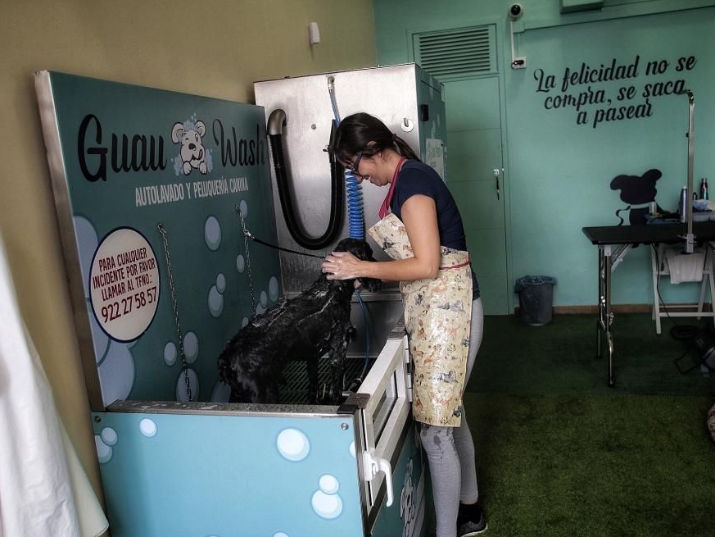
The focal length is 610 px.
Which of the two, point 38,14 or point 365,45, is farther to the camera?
point 365,45

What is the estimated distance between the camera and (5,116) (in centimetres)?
116

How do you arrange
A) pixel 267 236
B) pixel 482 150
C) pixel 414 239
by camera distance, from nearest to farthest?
pixel 414 239 < pixel 267 236 < pixel 482 150

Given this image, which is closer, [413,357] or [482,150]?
[413,357]

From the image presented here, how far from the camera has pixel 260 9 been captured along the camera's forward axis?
7.69 feet

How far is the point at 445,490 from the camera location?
6.34 ft

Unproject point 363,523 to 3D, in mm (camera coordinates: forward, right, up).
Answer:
(1191, 11, -497)

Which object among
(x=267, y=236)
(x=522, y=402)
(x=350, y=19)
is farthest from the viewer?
(x=350, y=19)

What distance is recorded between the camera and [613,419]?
9.46ft

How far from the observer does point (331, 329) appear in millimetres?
1731

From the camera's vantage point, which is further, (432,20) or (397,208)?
(432,20)

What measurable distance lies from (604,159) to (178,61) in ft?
11.2

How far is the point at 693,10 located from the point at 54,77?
164 inches

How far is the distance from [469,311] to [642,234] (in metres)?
2.03

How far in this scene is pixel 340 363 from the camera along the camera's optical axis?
174cm

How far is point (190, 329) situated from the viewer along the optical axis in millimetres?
1617

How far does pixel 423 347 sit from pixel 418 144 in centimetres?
70

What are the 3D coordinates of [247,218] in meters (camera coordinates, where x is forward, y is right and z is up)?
(1.97, -0.35, 0.16)

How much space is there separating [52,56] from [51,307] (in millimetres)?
522

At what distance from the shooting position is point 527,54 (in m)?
4.27

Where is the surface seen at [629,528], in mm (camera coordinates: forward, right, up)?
(2112, 951, -908)

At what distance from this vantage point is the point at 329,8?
3256 mm

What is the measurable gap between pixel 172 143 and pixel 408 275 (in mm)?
703
